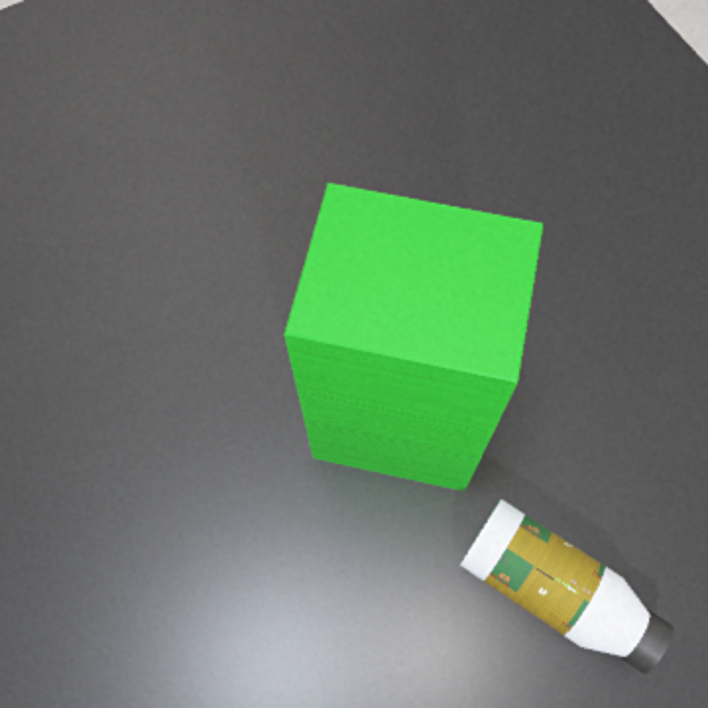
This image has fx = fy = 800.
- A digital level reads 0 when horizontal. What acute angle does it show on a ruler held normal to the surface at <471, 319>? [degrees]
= 90
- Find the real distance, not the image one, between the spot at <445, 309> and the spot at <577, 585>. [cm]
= 18.6
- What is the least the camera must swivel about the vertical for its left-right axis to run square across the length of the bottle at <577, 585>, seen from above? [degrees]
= 53
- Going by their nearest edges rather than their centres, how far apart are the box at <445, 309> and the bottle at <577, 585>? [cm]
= 2.0
